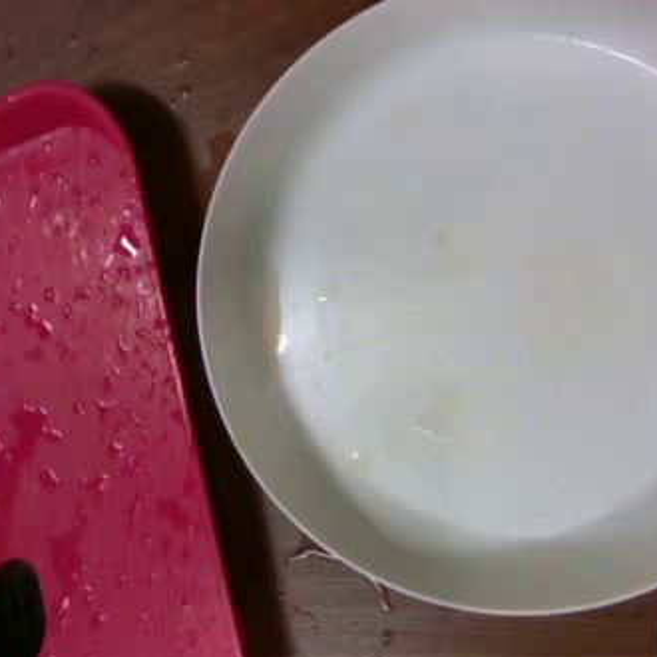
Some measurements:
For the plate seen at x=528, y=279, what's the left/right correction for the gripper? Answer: 0.055 metres to the right
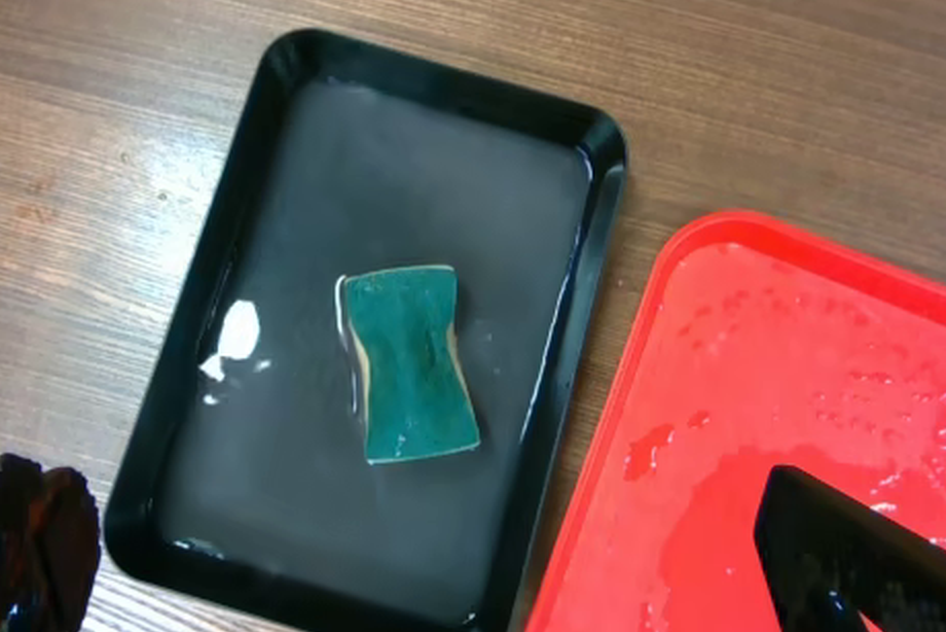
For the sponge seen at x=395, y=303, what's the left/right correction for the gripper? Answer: 0.015 metres to the left
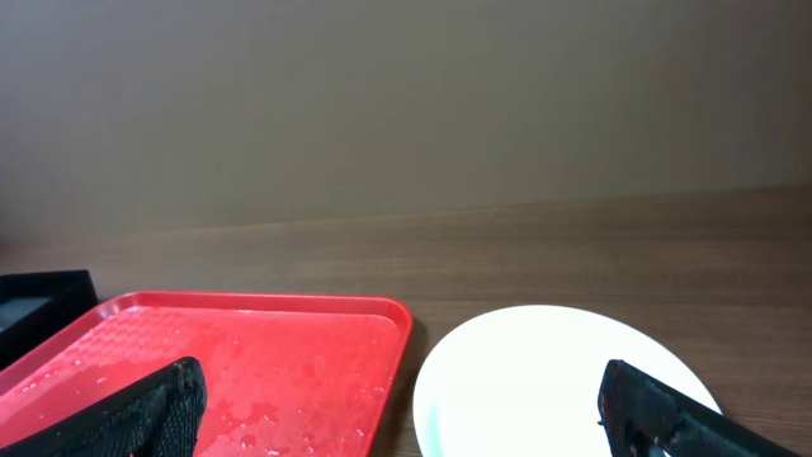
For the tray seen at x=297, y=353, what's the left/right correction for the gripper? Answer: 0.100 metres to the left
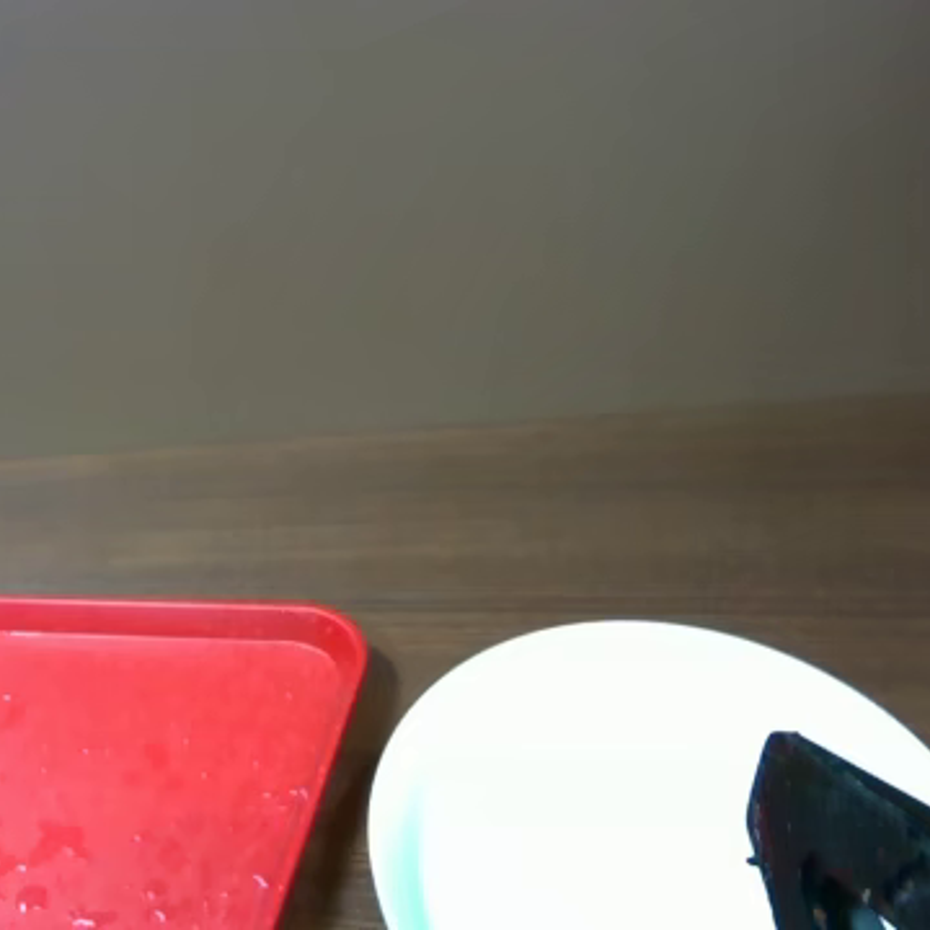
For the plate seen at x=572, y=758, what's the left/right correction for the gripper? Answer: 0.083 metres to the right
